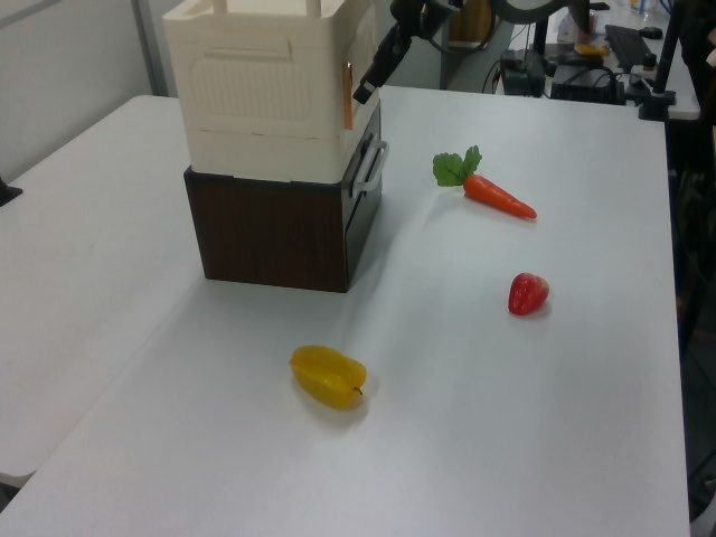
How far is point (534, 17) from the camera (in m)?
0.804
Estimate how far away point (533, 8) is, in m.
0.790
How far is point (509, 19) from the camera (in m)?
0.817
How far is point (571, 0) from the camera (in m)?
0.789
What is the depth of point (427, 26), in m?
0.927
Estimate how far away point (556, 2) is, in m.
0.787
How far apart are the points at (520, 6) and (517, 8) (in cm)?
0.5
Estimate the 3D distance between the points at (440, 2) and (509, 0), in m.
0.144
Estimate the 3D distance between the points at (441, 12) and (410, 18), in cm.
4.3
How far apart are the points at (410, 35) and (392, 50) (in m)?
0.038
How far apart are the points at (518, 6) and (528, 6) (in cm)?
1.1
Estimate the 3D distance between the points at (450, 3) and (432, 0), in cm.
2.5
